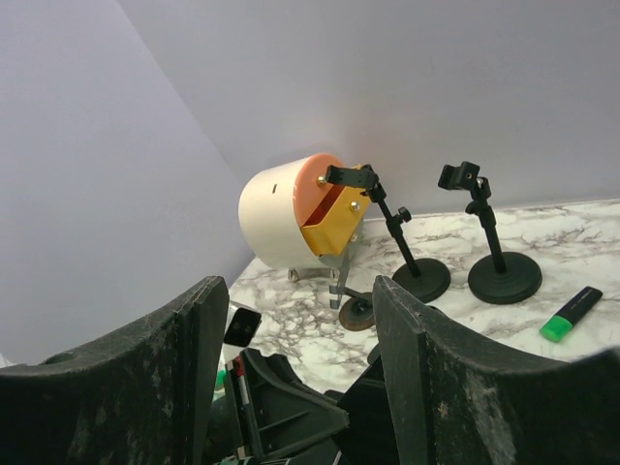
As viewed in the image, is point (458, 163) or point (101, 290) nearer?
point (458, 163)

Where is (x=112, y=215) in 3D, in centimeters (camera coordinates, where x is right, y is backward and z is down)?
(-45.9, -86.5, -4.5)

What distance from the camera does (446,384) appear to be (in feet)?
0.217

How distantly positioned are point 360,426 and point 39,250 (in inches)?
29.21

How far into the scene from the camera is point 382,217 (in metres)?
0.971

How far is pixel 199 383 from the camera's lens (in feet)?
0.362

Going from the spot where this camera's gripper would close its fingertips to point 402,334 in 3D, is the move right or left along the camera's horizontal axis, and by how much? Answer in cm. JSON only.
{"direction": "right", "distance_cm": 2.9}

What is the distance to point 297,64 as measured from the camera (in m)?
0.798

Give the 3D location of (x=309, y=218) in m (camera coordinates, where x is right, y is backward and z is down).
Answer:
(-0.007, -0.758, -0.034)

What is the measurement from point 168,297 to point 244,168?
0.416 m

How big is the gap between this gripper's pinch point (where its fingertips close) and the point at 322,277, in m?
0.736

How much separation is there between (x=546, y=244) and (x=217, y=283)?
0.681 meters

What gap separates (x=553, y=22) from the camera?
0.555m

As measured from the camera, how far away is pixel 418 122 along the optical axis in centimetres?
76.0

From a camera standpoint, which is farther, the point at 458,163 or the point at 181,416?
the point at 458,163

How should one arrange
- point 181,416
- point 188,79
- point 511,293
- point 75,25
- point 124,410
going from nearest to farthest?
point 124,410 < point 181,416 < point 511,293 < point 75,25 < point 188,79

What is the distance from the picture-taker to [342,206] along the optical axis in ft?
2.493

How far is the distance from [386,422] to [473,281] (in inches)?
15.66

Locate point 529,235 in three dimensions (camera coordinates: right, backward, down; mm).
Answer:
(396, -689, 1)

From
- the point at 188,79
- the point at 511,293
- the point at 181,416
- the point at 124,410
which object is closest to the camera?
the point at 124,410

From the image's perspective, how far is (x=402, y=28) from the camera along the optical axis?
25.84 inches

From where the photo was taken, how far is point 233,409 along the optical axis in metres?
0.335

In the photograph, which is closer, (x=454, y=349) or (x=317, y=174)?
(x=454, y=349)

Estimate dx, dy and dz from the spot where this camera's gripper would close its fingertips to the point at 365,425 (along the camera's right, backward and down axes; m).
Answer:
(0.051, -0.175, 0.144)

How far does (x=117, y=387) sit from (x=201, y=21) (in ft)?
3.100

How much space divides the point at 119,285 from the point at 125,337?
2.908 ft

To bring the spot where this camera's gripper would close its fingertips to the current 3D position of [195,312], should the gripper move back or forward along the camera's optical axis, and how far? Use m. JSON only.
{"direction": "back", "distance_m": 0.041}
